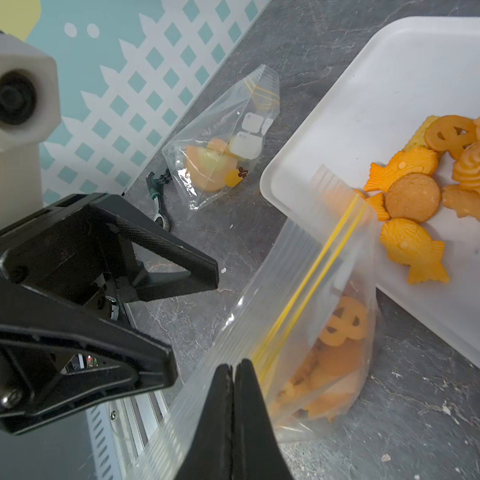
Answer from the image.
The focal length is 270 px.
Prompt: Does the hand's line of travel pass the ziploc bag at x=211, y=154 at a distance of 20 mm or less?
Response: No.

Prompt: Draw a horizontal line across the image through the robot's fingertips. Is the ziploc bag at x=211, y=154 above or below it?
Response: In the image, the ziploc bag at x=211, y=154 is above the robot's fingertips.

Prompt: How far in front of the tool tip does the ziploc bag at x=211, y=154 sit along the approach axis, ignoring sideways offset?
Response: Around 293 mm forward.

